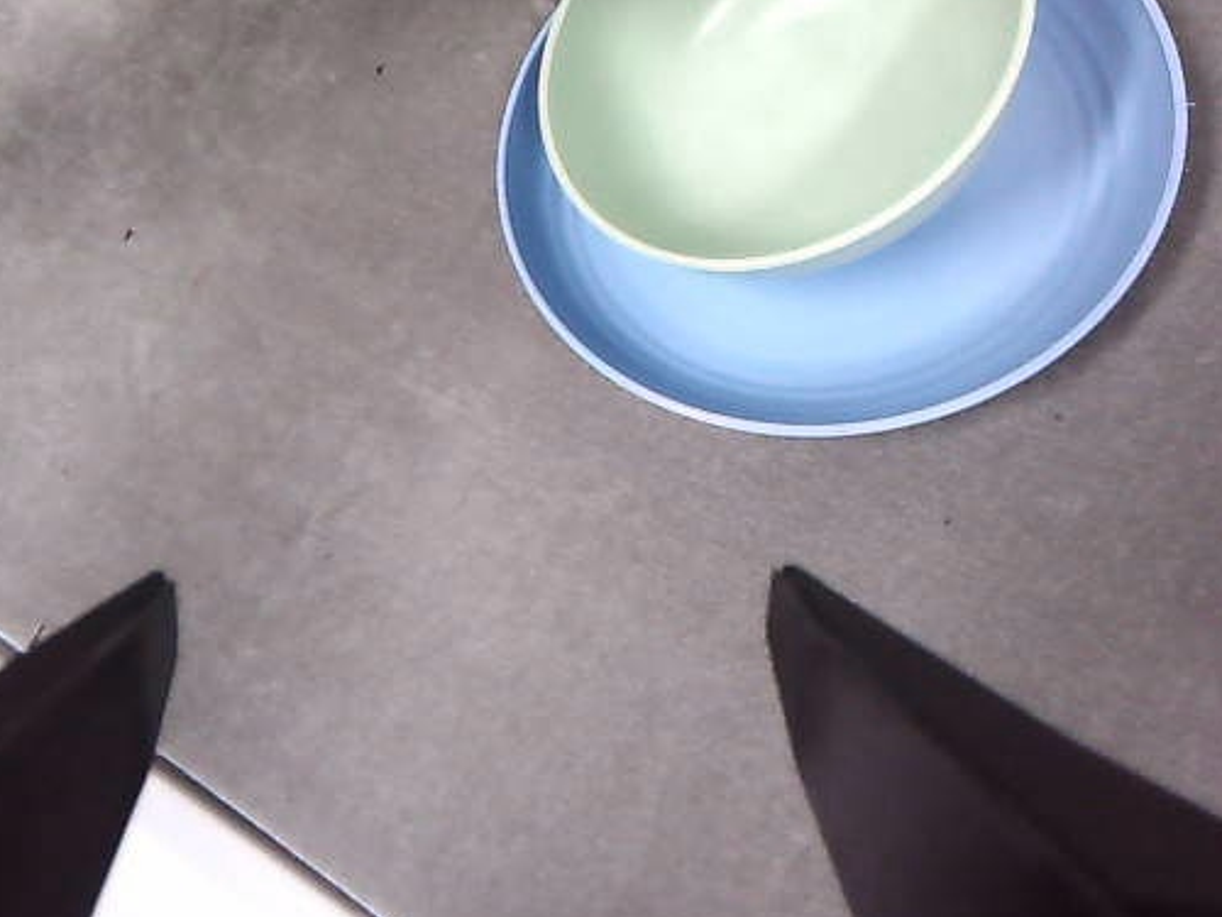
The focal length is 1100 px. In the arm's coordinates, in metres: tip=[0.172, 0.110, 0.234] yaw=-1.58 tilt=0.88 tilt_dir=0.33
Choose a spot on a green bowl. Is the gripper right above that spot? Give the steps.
Green bowl: at (783, 37)
Spot straight below the gripper: (760, 765)
Offset right in the image: about 0.034 m
Offset up in the image: about 0.221 m
Image right, in the arm's axes = (cos(yaw), sin(yaw)) = (cos(-1.58), sin(-1.58)) = (-0.009, -1.000)
Image up, in the arm's axes = (-sin(yaw), cos(yaw)) = (1.000, -0.009)
Move = offset right * image right + offset up * image up = 0.034 * (-0.009, -1.000) + 0.221 * (1.000, -0.009) = (0.221, -0.036) m
New position = tip + move = (0.172, 0.110) + (0.221, -0.036) = (0.393, 0.074) m
Distance to move = sqrt(0.221^2 + (-0.036)^2) = 0.224 m
Lined up (within 0.02 m)? 0.224 >= 0.02, so no
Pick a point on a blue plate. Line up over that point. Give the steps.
Blue plate: at (942, 309)
Spot straight below the gripper: (760, 765)
Offset right in the image: about 0.067 m
Offset up in the image: about 0.126 m
Image right, in the arm's axes = (cos(yaw), sin(yaw)) = (cos(-1.58), sin(-1.58)) = (-0.009, -1.000)
Image up, in the arm's axes = (-sin(yaw), cos(yaw)) = (1.000, -0.009)
Move = offset right * image right + offset up * image up = 0.067 * (-0.009, -1.000) + 0.126 * (1.000, -0.009) = (0.125, -0.068) m
New position = tip + move = (0.172, 0.110) + (0.125, -0.068) = (0.297, 0.042) m
Distance to move = sqrt(0.125^2 + (-0.068)^2) = 0.142 m
Already lined up (within 0.02 m)? 0.142 >= 0.02, so no
